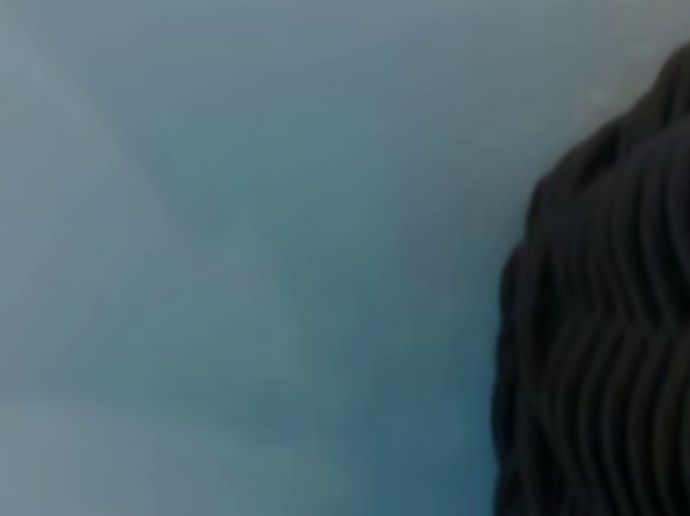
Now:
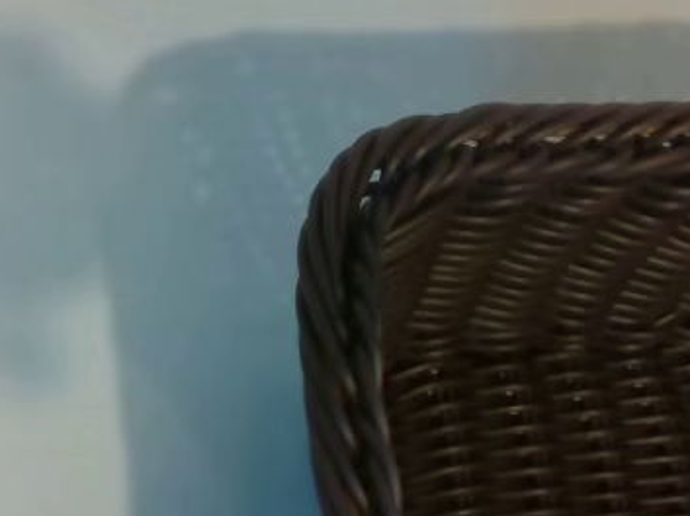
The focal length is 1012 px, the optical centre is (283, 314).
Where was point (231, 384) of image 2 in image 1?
[390, 180]
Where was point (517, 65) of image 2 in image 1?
out of view
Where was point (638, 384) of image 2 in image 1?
out of view
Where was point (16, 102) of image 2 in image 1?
out of view
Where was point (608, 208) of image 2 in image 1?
out of view
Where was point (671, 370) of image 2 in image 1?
out of view
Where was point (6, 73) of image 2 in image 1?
out of view
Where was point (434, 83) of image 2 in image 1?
out of view
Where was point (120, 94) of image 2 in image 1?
out of view
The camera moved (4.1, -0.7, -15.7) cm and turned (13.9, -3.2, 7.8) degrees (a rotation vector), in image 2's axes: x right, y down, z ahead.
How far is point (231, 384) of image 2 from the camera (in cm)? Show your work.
Match in image 1: (390, 180)
Lens distortion: small
Corrected for the turn = (390, 180) rotated by (-13.9, 3.2, -7.8) degrees = (445, 409)
Shift in x = 445 - 231 = 214 px
Pixels from centre = 445 - 283 = 162 px
Depth = (focal length × move right - pixels from centre × move ahead) / shift = (1012 × 4.1 - 162 × (-15.7)) / 214 = (4149.2 - (-2543.4)) / 214 = 6692.6 / 214 = 31.3 cm
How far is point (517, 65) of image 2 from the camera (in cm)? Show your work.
Match in image 1: out of view, so can't triangulate
Depth by eye ≈ 36.7 cm
